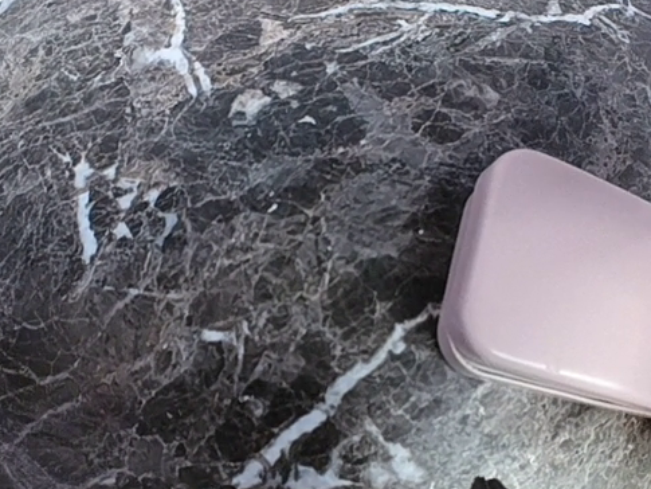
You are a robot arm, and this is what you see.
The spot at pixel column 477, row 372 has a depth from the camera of 0.126 m.
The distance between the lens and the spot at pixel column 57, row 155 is 0.154 m.
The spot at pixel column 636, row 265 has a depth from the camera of 0.123 m.
